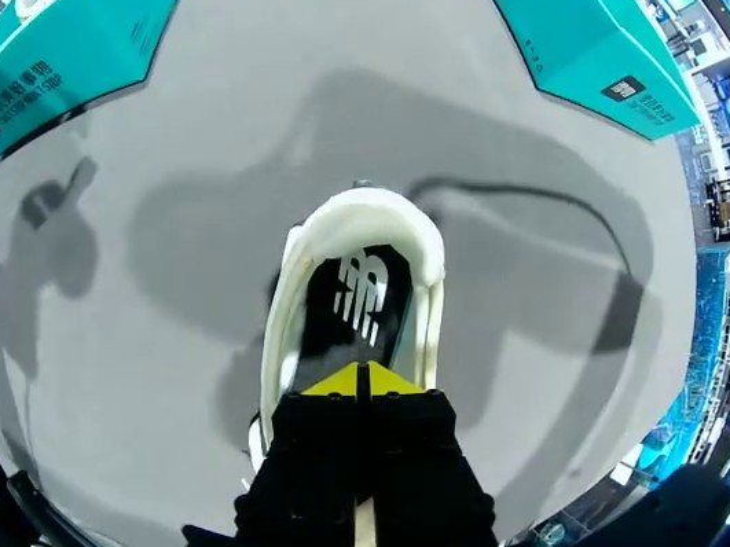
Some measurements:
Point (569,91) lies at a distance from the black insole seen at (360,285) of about 33.3 cm.
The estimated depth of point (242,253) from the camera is 19.2 cm.
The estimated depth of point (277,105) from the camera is 19.4 cm.
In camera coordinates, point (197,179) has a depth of 18.4 cm.
